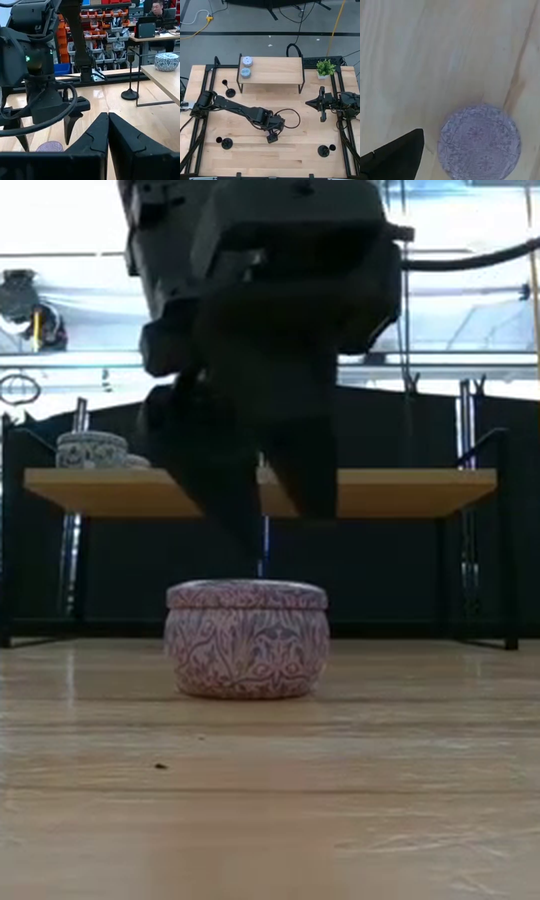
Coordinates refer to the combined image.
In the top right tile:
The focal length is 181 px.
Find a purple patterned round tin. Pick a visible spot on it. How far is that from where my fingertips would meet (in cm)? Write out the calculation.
Where the fingertips would meet: pixel (484, 133), depth: about 11.0 cm
Purple patterned round tin: pixel (480, 143), depth: about 12.7 cm
Ahead = object depth - fingertip depth = 12.7 - 11.0 = 1.7 cm
Right of the fingertips: about -0.1 cm
Down from the fingertips: about 1.0 cm
Distance = sqrt(ahead^2 + right^2 + down^2) = sqrt(1.7^2 + (-0.1)^2 + 1.0^2) = 2.0 cm
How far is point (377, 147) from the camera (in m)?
0.161
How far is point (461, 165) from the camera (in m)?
0.129
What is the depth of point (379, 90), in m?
0.156
